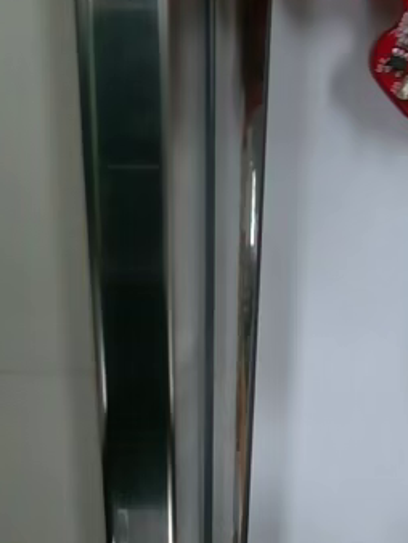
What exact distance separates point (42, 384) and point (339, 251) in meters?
0.063

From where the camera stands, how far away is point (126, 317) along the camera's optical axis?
0.086 m

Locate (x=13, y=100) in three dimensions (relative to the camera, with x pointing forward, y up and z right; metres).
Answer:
(0.107, 0.030, -0.033)

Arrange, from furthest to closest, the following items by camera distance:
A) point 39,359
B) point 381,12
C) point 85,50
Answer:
point 39,359
point 381,12
point 85,50

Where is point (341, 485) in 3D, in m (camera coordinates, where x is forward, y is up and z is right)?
(0.133, -0.044, 0.028)

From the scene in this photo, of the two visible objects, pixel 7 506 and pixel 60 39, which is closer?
pixel 60 39

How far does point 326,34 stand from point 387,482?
89mm

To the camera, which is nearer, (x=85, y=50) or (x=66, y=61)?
(x=85, y=50)

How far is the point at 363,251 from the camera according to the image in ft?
0.378

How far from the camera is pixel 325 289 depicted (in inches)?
4.64

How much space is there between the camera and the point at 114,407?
0.091 meters

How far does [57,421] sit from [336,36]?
8.9 cm

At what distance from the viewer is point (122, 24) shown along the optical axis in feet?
0.241

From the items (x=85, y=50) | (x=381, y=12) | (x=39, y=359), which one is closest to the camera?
(x=85, y=50)

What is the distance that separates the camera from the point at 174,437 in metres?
0.093

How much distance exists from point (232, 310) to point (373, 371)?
0.031 m

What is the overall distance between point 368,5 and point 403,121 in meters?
0.020

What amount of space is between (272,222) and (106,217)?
0.040 m

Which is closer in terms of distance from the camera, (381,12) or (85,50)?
(85,50)

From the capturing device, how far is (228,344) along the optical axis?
119 millimetres

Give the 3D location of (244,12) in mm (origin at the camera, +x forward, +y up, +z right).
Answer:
(99, 41, 6)

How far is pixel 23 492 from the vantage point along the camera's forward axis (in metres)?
0.134

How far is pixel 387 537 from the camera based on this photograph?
0.452 ft
